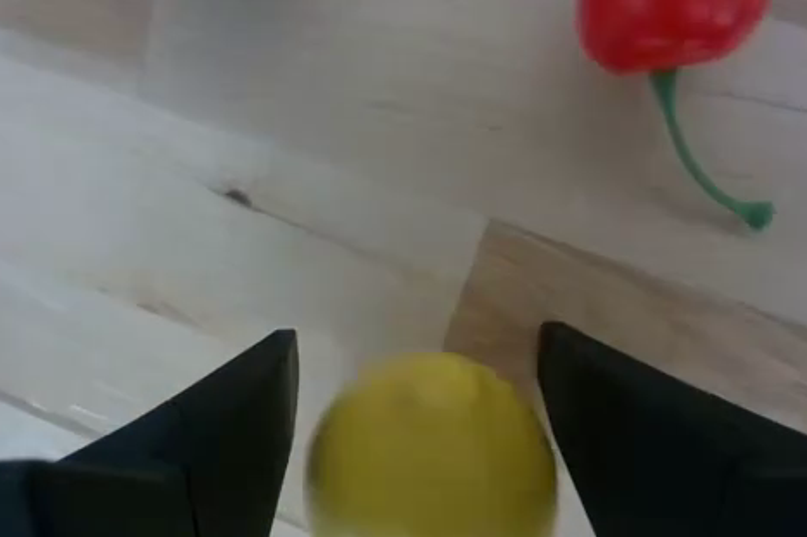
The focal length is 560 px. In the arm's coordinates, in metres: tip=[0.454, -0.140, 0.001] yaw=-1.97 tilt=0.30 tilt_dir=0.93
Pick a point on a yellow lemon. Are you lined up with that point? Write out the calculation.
Yellow lemon: at (431, 453)
Where the gripper would land: (415, 351)
Gap right in the picture ≈ 0.009 m
Gap up in the picture ≈ -0.001 m
Picture right, in the arm's axes = (cos(yaw), sin(yaw)) = (cos(-1.97), sin(-1.97)) = (-0.389, -0.921)
Picture up, in the arm's axes = (-sin(yaw), cos(yaw)) = (0.921, -0.389)
Move = gap right × picture right + gap up × picture up = 0.009 × (-0.389, -0.921) + (-0.001) × (0.921, -0.389) = (-0.004, -0.008) m
Target = tip + move = (0.454, -0.140) + (-0.004, -0.008) = (0.450, -0.148) m
Length of the move = √((-0.004)² + (-0.008)²) = 0.009 m
Lined up (within 0.02 m)? 0.009 < 0.02, so yes
